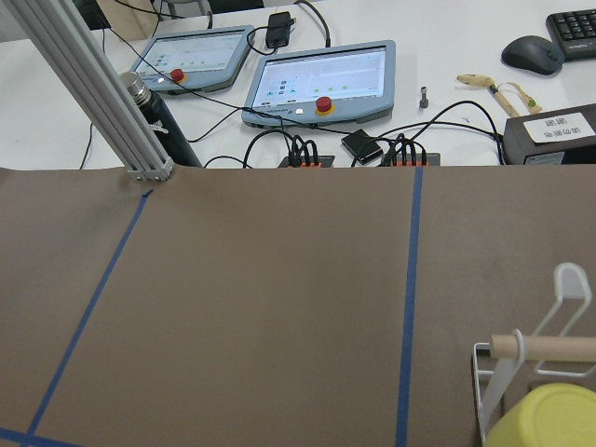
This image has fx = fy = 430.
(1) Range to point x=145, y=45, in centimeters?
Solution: 118 cm
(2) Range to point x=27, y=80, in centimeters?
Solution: 122 cm
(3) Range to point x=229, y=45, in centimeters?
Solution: 102 cm
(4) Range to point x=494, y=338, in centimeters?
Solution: 25 cm
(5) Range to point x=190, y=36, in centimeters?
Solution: 110 cm
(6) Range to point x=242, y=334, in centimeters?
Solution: 48 cm
